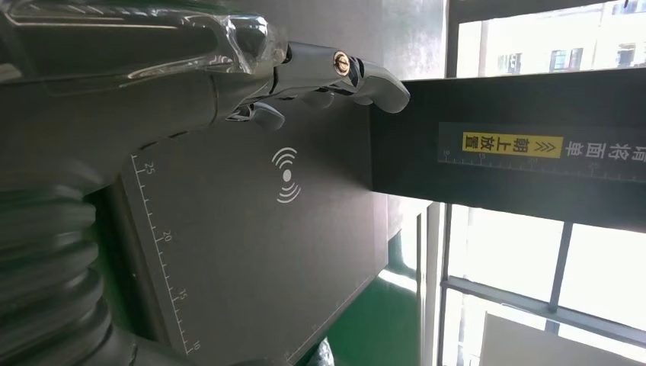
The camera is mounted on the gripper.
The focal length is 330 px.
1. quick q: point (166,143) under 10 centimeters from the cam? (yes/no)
No
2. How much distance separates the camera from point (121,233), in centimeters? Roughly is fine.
Approx. 18 centimeters
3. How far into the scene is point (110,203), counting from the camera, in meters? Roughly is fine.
Approx. 0.17 meters
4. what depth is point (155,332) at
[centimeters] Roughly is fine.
Approx. 20 centimeters
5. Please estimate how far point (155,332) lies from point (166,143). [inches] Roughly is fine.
Approx. 5 inches
